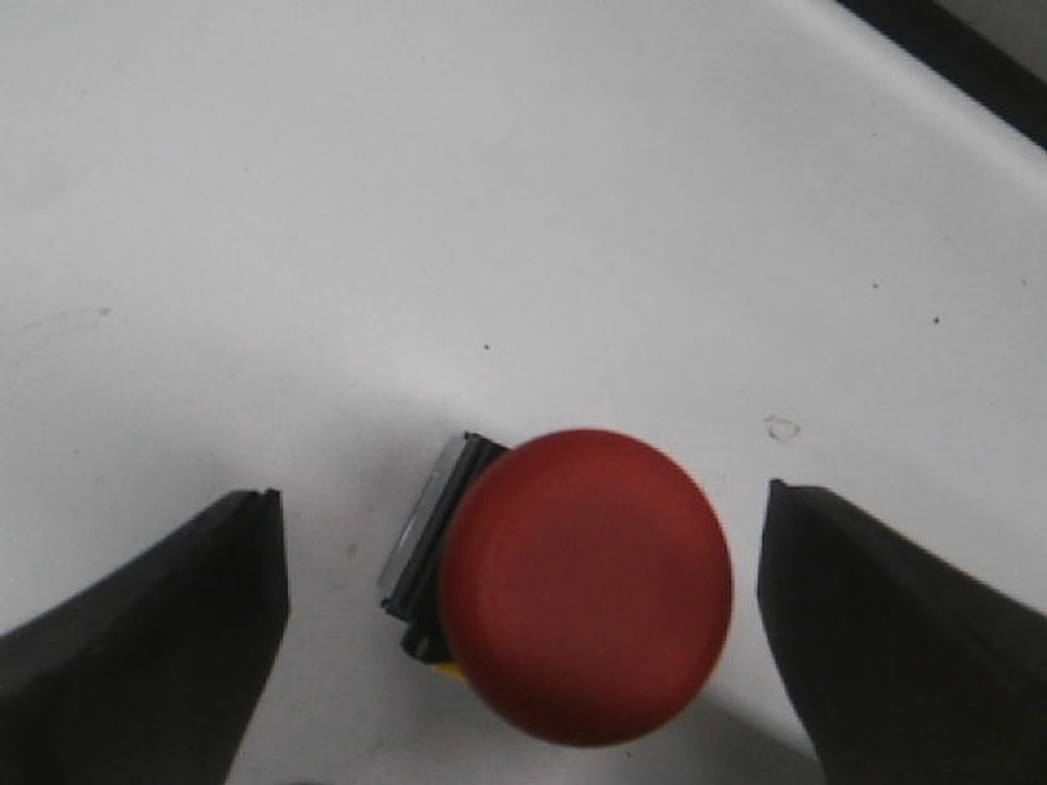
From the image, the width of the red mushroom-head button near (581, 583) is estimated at 0.04 m.
